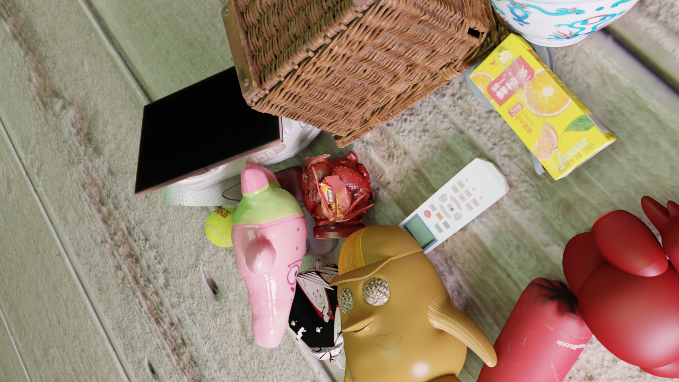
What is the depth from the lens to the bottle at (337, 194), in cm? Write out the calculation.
Opposite edges: (328, 153), (328, 239)
True size across the view ≈ 11.0 cm
Apparent size = 239 − 153 = 86 px
Focal length ≈ 490 px
Distance from the camera = focal length × true size / apparent size = 490 × 11.0 / 86 = 62.7 cm
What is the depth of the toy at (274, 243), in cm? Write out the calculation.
Opposite edges: (271, 172), (261, 347)
True size across the view ≈ 22.4 cm
Apparent size = √((271 − 261)² + (347 − 172)²) = 175 px
Distance from the camera = focal length × true size / apparent size = 490 × 22.4 / 175 = 62.7 cm
